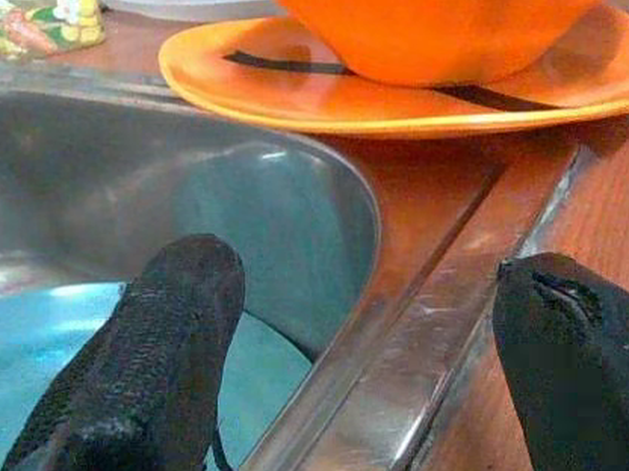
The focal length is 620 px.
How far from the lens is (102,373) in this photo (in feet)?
0.212

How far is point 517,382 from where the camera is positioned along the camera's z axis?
0.096 metres

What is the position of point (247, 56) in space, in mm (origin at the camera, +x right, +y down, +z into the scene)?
(-35, -93, 315)

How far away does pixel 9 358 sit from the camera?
0.317 m

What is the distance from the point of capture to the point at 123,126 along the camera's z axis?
13.10 inches

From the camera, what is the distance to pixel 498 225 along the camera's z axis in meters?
0.186

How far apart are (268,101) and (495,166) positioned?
93 millimetres

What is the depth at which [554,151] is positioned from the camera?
218 mm

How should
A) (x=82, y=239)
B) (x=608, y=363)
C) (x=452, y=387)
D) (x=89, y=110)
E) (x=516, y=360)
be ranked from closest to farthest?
(x=608, y=363) < (x=516, y=360) < (x=452, y=387) < (x=89, y=110) < (x=82, y=239)

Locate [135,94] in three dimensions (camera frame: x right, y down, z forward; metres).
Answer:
(-0.097, -0.076, 0.330)

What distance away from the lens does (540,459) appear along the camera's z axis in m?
0.088

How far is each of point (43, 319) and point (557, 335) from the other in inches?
12.25

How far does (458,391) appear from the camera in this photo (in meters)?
0.143

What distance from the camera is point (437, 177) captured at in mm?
219

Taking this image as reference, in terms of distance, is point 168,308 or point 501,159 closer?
point 168,308

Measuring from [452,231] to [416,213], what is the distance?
0.016 meters

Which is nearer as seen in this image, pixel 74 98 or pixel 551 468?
pixel 551 468

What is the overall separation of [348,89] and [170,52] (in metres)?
0.092

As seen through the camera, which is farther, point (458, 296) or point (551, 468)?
point (458, 296)

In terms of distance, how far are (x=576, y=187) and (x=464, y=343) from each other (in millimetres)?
92

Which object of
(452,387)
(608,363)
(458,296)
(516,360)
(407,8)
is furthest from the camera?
(407,8)

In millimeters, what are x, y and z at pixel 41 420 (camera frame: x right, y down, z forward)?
(-28, 19, 63)

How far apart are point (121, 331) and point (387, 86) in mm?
220
